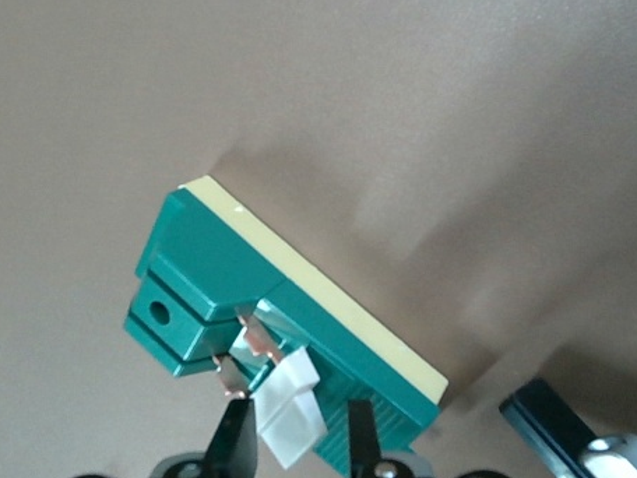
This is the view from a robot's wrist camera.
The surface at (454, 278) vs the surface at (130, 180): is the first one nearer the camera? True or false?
True.
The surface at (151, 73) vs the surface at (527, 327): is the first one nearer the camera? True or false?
False.
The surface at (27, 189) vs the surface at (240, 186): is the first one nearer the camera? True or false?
False.
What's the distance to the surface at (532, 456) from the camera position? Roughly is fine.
Roughly 18 cm.
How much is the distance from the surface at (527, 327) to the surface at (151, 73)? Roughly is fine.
Roughly 16 cm.
